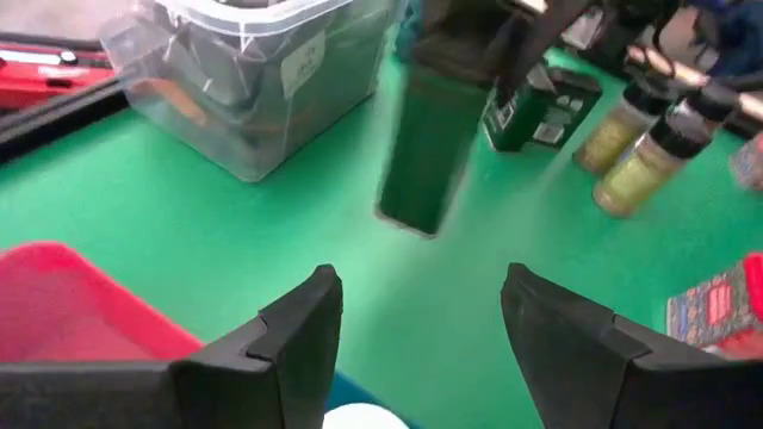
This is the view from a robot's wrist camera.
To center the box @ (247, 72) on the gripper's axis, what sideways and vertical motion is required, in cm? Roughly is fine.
10 left, 6 up
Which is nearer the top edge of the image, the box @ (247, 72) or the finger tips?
the box @ (247, 72)
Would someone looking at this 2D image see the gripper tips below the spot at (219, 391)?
no
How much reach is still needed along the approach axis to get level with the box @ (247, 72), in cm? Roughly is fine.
16
